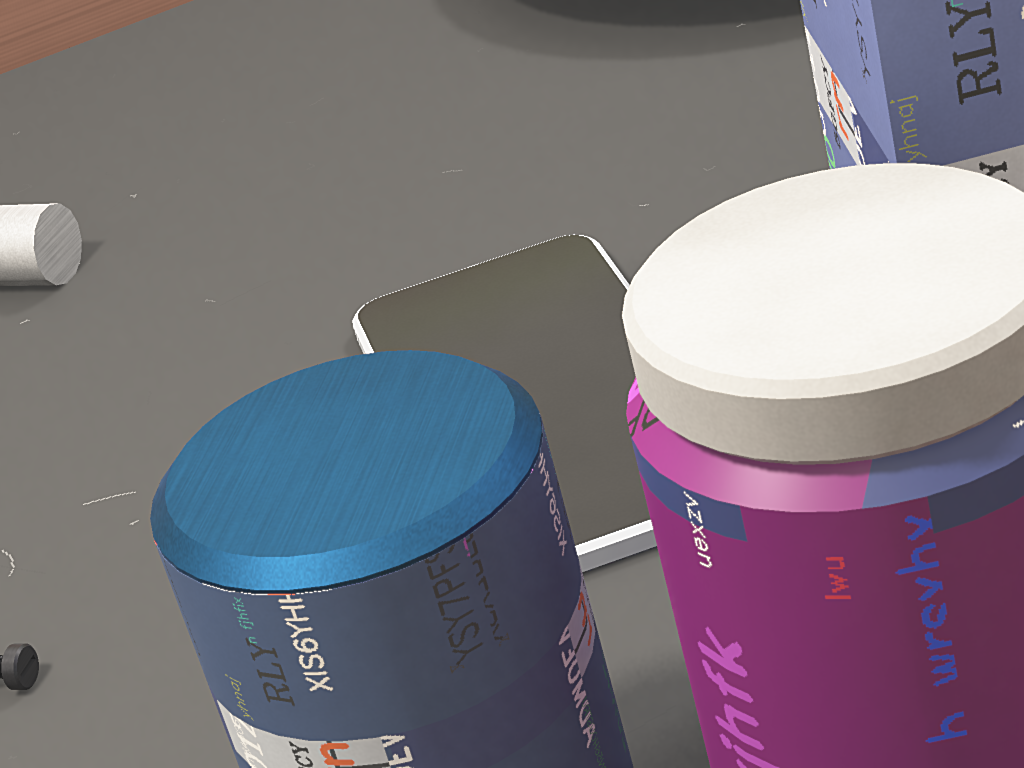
The actual distance between the point at <343, 350> and the point at <497, 289> is close to 4.9 cm.
The distance between the lens and the point at <128, 435> is 67.7 cm.
Along the camera's viewing axis, the point at <74, 204> is 82.6 cm out.
